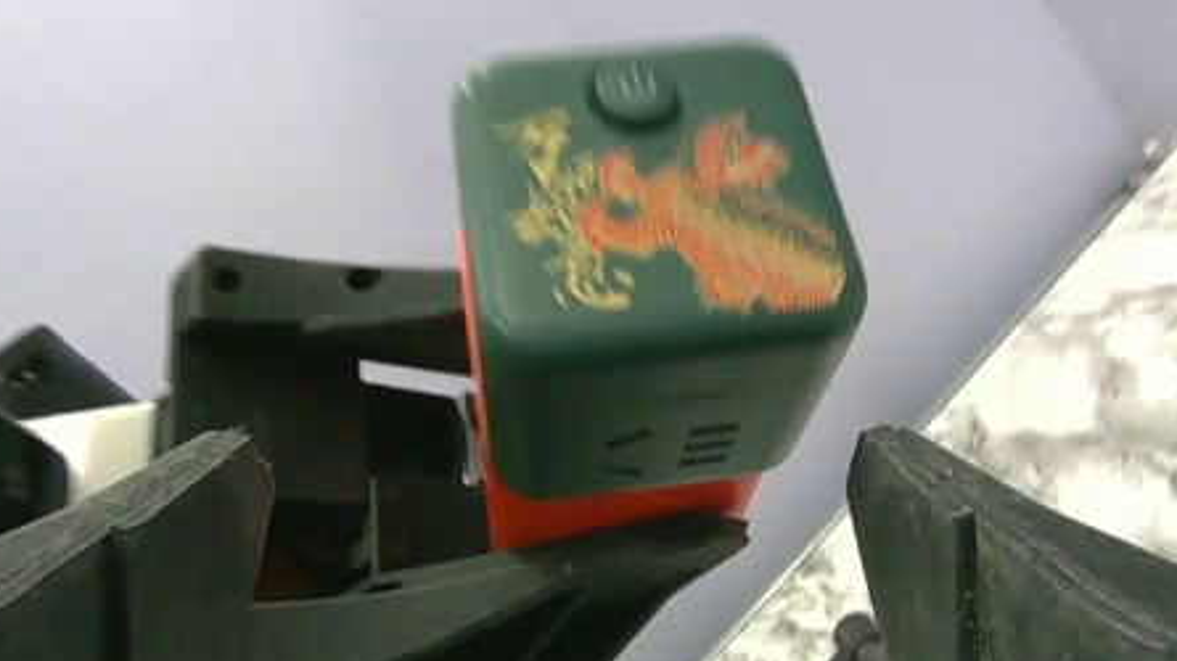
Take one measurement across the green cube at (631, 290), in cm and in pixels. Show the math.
Physical span ~ 5.6 cm
Opposite edges: (467, 309), (861, 265)
Apparent span = sqrt((861 - 467)**2 + (309 - 265)**2) = 396 px
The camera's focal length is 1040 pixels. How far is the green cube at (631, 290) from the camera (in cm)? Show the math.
Distance = focal length * physical span / apparent span = 1040 * 5.6 / 396 = 14.7 cm
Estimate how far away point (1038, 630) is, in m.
0.088
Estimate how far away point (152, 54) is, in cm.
66.9
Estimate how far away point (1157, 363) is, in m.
0.663
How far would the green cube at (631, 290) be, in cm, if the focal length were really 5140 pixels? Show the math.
Distance = focal length * physical span / apparent span = 5140 * 5.6 / 396 = 72.7 cm
